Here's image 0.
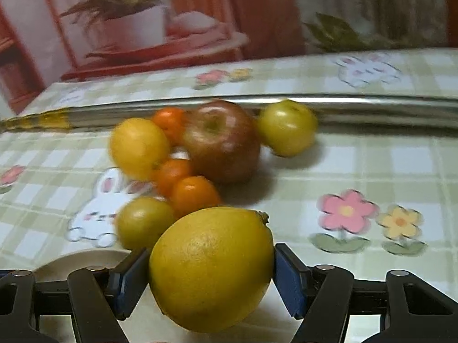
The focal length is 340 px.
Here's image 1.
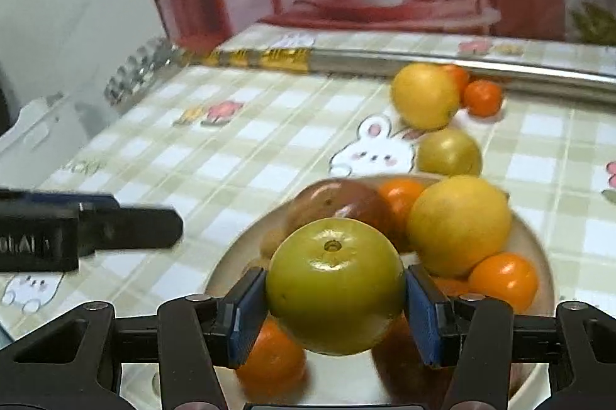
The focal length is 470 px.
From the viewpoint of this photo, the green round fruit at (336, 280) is 0.13 meters away.
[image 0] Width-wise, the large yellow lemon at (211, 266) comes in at 0.05 meters.
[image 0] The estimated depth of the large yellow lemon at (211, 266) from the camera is 0.12 meters.
